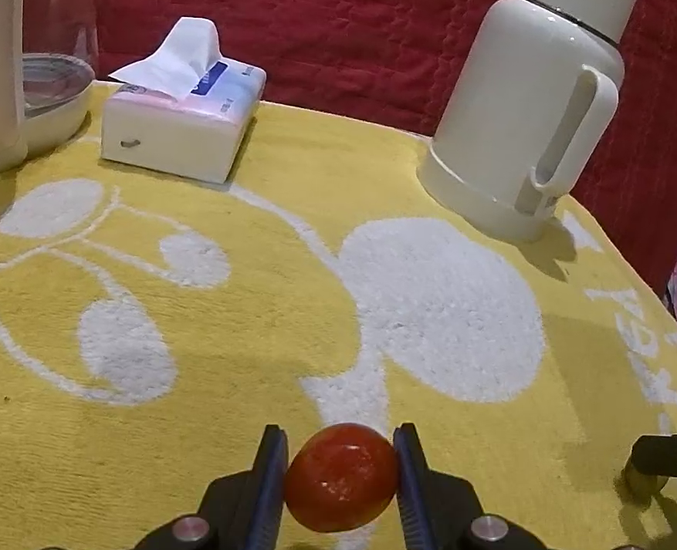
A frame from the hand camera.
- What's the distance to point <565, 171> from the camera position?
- approximately 0.305 meters
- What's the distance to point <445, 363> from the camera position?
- approximately 0.231 meters
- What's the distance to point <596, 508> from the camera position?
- approximately 0.183 meters
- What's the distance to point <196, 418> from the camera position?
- approximately 0.169 meters
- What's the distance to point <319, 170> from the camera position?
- approximately 0.356 meters
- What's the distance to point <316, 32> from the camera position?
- approximately 0.734 meters
